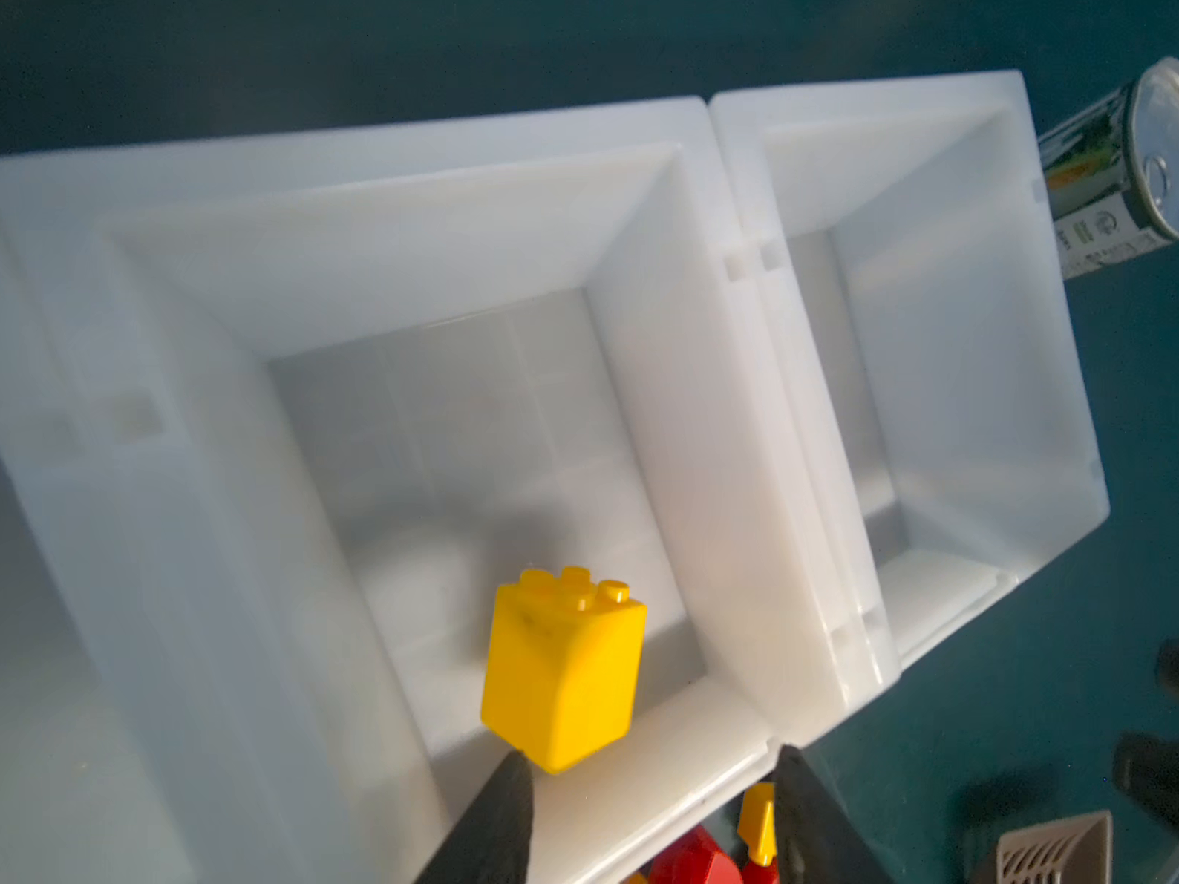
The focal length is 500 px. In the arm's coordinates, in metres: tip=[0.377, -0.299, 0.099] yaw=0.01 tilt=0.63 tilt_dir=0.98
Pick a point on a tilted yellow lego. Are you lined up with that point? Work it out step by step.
Tilted yellow lego: pixel (564, 671)
Going straight down, the gripper lands at: (585, 680)
Error right in the picture ≈ -0.006 m
Error up in the picture ≈ 0.003 m
Picture right, in the arm's axes = (cos(yaw), sin(yaw)) = (cos(0.01), sin(0.01)) = (1.000, 0.010)
Picture up, in the arm's axes = (-sin(yaw), cos(yaw)) = (-0.010, 1.000)
Move = error right · picture right + error up · picture up = -0.006 · (1.000, 0.010) + 0.003 · (-0.010, 1.000) = (-0.006, 0.003) m
Goal = tip + move = (0.377, -0.299) + (-0.006, 0.003) = (0.371, -0.296) m
Distance to move = √((-0.006)² + 0.003²) = 0.007 m
Lined up (within 0.02 m)? 0.007 < 0.02, so yes
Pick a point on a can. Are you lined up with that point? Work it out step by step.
Can: pixel (1128, 162)
Going straight down, the gripper lands at: (585, 680)
Error right in the picture ≈ 0.241 m
Error up in the picture ≈ 0.184 m
Picture right, in the arm's axes = (cos(yaw), sin(yaw)) = (cos(0.01), sin(0.01)) = (1.000, 0.010)
Picture up, in the arm's axes = (-sin(yaw), cos(yaw)) = (-0.010, 1.000)
Move = error right · picture right + error up · picture up = 0.241 · (1.000, 0.010) + 0.184 · (-0.010, 1.000) = (0.239, 0.186) m
Goal = tip + move = (0.377, -0.299) + (0.239, 0.186) = (0.616, -0.113) m
Distance to move = √(0.239² + 0.186²) = 0.303 m
Lined up (within 0.02 m)? 0.303 ≥ 0.02, so no
